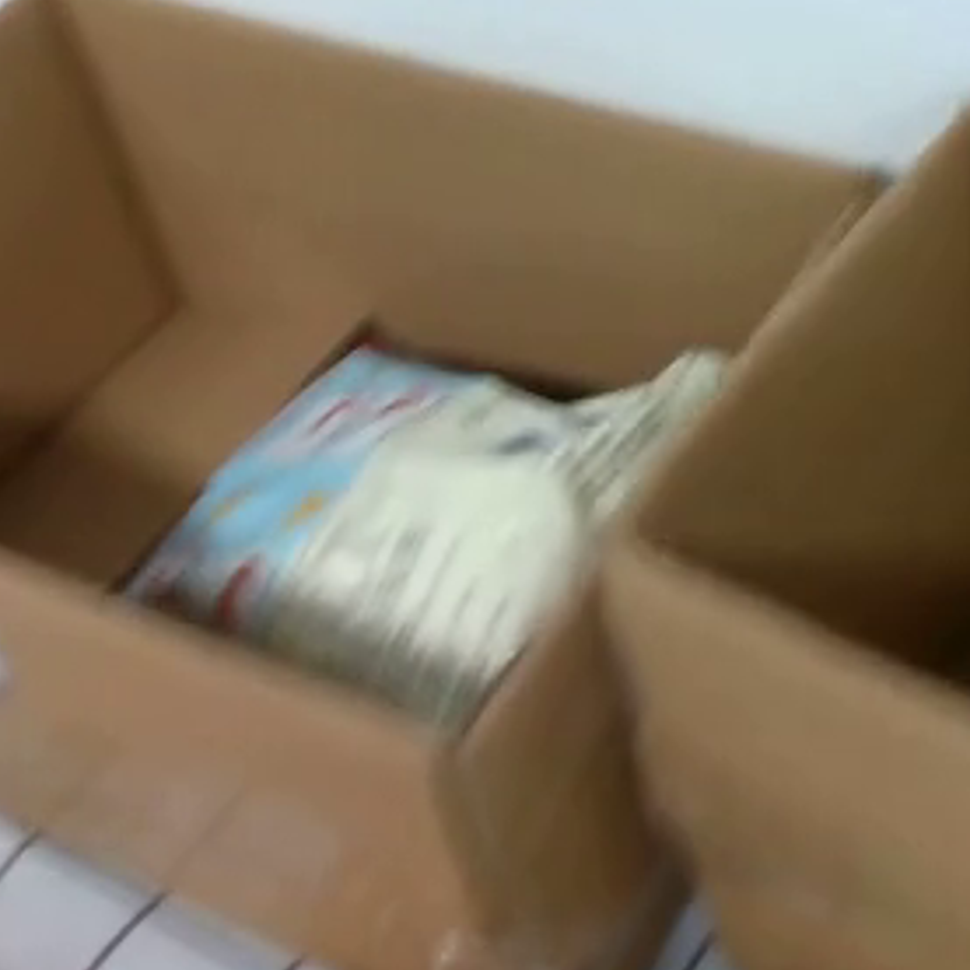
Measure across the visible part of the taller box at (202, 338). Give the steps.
True size ≈ 23.5 cm
Endpoints: (62, 839), (288, 33)
Apparent size = sqrt((288 - 62)^2 + (839 - 33)^2) = 837 px
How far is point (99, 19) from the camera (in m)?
0.67
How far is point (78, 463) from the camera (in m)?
0.71
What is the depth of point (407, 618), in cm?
51.2
